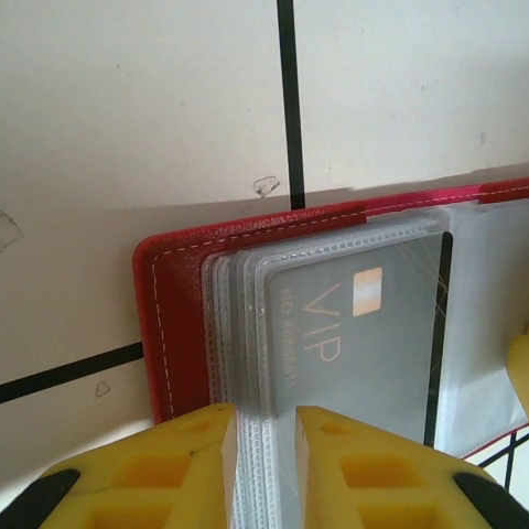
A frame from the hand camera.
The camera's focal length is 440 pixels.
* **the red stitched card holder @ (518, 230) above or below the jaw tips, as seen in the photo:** Above.
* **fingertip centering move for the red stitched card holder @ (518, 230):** Right: 78 mm, up: 23 mm.
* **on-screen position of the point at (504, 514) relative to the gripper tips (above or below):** Below.
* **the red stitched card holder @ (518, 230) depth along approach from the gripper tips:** 57 mm.
